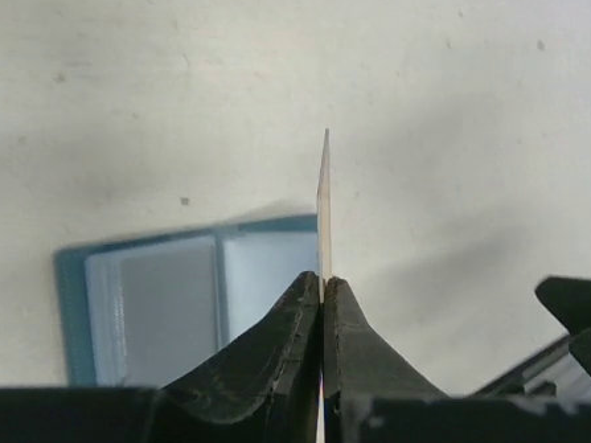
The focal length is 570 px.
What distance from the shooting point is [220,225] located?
33.6cm

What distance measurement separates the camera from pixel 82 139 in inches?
11.18

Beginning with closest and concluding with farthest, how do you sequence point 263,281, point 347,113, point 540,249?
1. point 263,281
2. point 347,113
3. point 540,249

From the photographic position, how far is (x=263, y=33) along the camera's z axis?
1.115ft

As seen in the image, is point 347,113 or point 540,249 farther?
point 540,249

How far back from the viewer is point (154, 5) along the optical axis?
298mm

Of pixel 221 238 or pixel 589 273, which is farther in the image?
pixel 589 273

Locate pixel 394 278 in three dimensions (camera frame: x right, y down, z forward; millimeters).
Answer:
(77, 44, 437)

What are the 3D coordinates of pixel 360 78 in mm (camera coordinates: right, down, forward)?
(45, -98, 392)

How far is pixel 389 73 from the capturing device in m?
0.409

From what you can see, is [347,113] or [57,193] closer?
[57,193]

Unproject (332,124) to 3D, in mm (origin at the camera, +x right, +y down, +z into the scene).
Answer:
(26, -64, 381)

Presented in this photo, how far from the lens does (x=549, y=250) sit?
23.12 inches

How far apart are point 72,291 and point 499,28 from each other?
40.5cm

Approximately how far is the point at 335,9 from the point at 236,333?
214mm

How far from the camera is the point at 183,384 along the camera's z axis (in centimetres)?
8.1

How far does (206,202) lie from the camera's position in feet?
1.082

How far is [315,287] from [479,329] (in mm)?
426

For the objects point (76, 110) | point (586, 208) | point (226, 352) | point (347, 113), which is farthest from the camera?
point (586, 208)

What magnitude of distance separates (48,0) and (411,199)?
277mm

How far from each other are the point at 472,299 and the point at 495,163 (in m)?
0.125

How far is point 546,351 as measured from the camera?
61.0 centimetres

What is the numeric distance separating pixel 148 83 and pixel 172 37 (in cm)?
2.8
